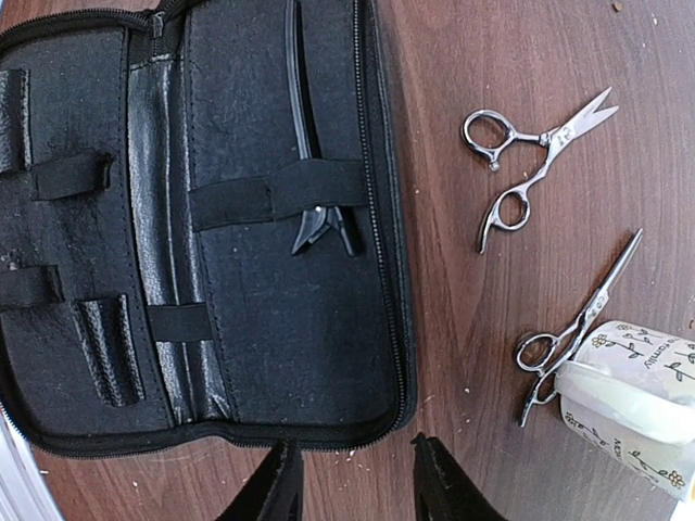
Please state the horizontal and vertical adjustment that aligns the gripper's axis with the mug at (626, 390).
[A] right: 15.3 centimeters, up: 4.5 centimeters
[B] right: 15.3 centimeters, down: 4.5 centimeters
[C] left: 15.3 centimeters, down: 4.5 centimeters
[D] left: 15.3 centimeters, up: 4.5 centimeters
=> B
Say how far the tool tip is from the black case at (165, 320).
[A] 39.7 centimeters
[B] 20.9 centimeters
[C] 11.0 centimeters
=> C
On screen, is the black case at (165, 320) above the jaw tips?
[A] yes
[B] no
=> A
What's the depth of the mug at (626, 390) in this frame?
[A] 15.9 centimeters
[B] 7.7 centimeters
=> A
